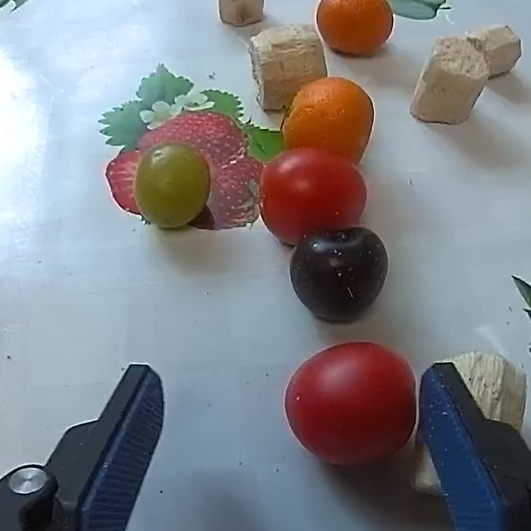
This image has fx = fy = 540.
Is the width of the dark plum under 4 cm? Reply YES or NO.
YES
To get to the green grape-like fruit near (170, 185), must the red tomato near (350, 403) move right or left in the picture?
left
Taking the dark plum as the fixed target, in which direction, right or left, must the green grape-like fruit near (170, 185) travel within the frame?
right
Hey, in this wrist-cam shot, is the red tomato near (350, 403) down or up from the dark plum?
down
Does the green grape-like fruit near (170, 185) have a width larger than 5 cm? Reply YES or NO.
NO
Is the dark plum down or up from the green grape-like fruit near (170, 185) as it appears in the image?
down
